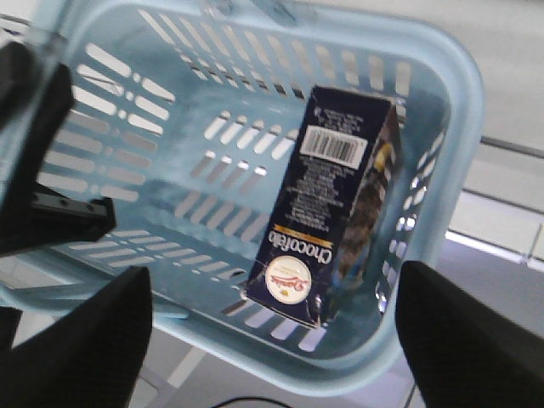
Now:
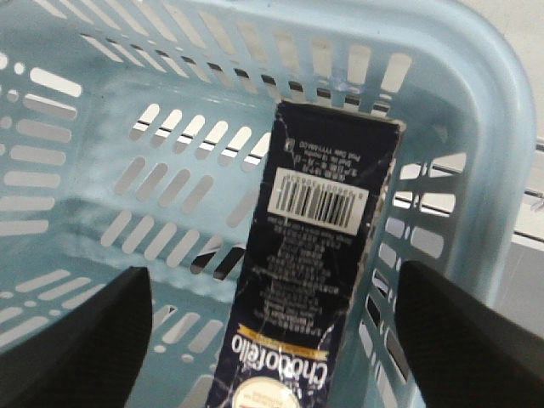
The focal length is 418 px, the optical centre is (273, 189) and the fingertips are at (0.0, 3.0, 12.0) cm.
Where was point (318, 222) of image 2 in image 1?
[332, 159]
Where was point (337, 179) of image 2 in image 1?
[347, 132]
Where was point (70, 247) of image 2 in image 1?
[151, 216]
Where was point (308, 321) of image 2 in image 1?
[320, 221]
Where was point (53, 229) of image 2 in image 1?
[140, 200]
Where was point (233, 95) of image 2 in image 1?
[287, 105]
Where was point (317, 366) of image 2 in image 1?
[324, 251]
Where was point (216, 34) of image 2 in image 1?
[277, 53]
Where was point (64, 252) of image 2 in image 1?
[146, 219]
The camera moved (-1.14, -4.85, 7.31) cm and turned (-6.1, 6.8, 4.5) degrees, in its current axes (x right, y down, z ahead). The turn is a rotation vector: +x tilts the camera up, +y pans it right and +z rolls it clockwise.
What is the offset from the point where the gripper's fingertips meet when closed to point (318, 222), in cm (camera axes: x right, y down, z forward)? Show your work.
Same point in image 1: (332, 159)
Lens distortion: small
Without the rotation = (332, 159) rotated by (6.1, -6.8, -4.5) degrees = (278, 112)
Shift in y = 112 − 222 = -110 px
Pixels from centre = 112 − 189 = -77 px
Depth = (focal length × move down − pixels from centre × move ahead) / shift = (418 × (-4.85) − (-77) × 7.31) / (-110) = (-2027.3 − (-562.87)) / (-110) = -1464.43 / (-110) = 13.3 cm
Right of the camera = (x − centre x) × depth / focal length = (318 − 273) × 13.3 / 418 = 1.4 cm
Down from the camera = (y − centre y) × depth / focal length = (222 − 189) × 13.3 / 418 = 1.1 cm
From the fingertips = (right, down, depth) − fingertips = (1.4, 1.1, 13.3) − (0.0, 3.0, 12.0) = (1.4, -1.9, 1.3) cm
Would the fingertips close on that exact spot? no
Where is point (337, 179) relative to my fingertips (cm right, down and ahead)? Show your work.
Same point in image 1: (347, 132)
Lens distortion: small
Without the rotation = (347, 132) rotated by (6.1, -6.8, -4.5) degrees = (291, 83)
Shift in y = 83 − 179 = -96 px
Pixels from centre = 83 − 189 = -106 px
Depth = (focal length × move down − pixels from centre × move ahead) / shift = (418 × (-4.85) − (-106) × 7.31) / (-96) = (-2027.3 − (-774.86)) / (-96) = -1252.44 / (-96) = 13.0 cm
Right of the camera = (x − centre x) × depth / focal length = (337 − 273) × 13.0 / 418 = 2.0 cm
Down from the camera = (y − centre y) × depth / focal length = (179 − 189) × 13.0 / 418 = -0.3 cm
From the fingertips = (right, down, depth) − fingertips = (2.0, -0.3, 13.0) − (0.0, 3.0, 12.0) = (2.0, -3.3, 1.0) cm
Would the fingertips close on that exact spot? no
